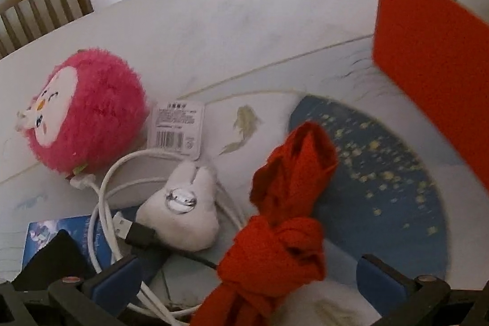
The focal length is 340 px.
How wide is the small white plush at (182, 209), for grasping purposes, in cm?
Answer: 5 centimeters
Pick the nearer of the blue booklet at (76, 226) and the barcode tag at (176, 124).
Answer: The blue booklet
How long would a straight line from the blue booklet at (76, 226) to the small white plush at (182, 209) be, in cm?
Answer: 7 centimeters
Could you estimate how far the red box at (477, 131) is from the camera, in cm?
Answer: 19 centimeters
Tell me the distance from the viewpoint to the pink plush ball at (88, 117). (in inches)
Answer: 8 inches
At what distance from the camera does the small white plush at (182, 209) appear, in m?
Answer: 0.19 meters
